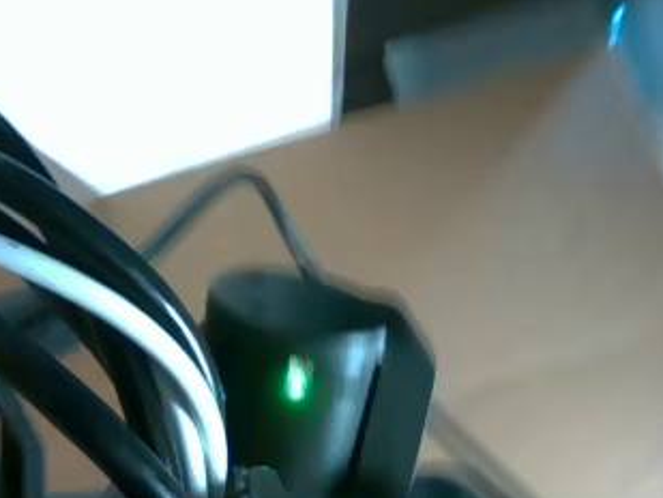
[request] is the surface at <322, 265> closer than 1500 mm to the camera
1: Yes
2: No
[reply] 1: Yes
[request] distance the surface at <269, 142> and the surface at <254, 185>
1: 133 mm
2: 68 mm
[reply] 2: 68 mm
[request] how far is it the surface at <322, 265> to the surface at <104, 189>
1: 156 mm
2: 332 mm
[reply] 2: 332 mm
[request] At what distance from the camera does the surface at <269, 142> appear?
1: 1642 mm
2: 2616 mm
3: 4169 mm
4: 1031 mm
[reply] 4: 1031 mm
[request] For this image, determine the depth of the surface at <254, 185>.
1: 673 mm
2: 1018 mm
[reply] 2: 1018 mm
